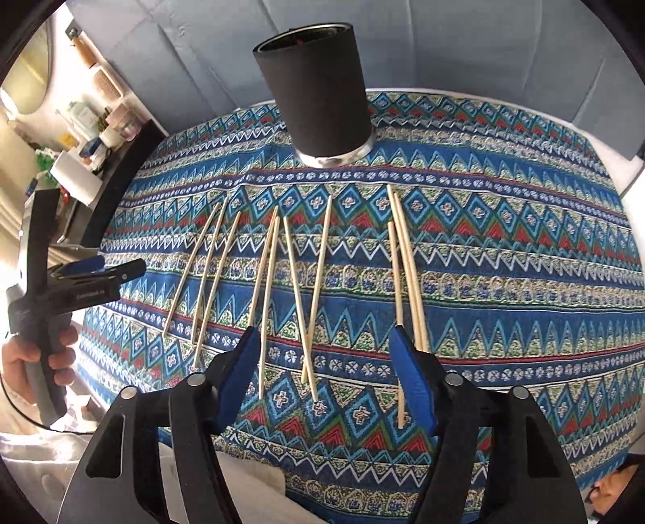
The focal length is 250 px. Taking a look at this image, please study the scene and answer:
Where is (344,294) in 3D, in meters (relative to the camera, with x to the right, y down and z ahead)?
(0.021, 0.024, 0.230)

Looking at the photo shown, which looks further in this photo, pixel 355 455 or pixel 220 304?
pixel 220 304

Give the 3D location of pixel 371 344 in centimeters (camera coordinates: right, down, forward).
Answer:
(4.3, 6.6, 20.9)

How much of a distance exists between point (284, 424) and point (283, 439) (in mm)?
16

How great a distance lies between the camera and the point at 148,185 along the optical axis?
0.412 meters

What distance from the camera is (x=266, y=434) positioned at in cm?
19.5

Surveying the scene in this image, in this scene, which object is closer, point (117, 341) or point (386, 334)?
point (386, 334)

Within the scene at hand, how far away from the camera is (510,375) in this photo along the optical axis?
0.162 m

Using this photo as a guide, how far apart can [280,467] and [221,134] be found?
1.691ft

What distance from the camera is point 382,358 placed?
20.1cm

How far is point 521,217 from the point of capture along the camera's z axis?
8.32 inches

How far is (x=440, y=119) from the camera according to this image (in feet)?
0.950

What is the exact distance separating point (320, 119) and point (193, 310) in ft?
0.862

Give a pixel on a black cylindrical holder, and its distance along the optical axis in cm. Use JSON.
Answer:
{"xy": [323, 93], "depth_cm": 20.4}

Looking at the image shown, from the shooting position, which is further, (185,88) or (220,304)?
(185,88)

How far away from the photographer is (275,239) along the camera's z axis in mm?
267

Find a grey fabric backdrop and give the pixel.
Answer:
(484,53)

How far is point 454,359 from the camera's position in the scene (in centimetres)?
18.4

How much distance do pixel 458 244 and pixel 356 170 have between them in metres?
0.149
